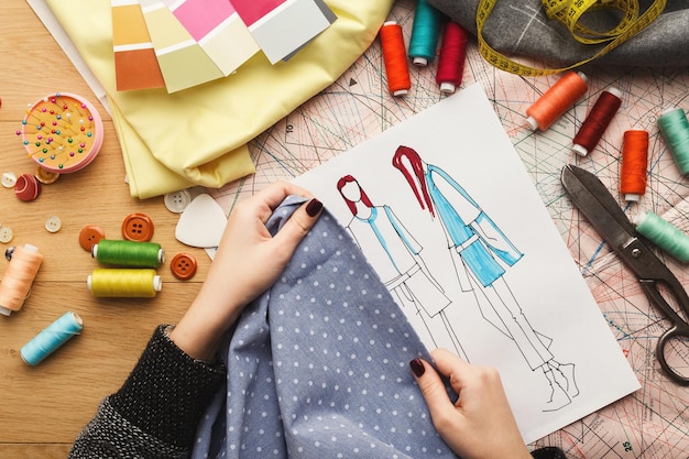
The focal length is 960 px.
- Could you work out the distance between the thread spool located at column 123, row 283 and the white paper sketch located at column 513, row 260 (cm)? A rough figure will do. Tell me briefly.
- Somewhere around 34 centimeters.
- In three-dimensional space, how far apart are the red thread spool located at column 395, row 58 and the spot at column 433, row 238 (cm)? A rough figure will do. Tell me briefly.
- Roughly 16 centimeters in a straight line.
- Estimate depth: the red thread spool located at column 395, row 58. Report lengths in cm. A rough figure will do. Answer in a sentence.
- I'd say 83 centimeters.
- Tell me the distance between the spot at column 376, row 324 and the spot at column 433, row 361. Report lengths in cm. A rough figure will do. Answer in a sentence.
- The distance is about 6 centimeters.
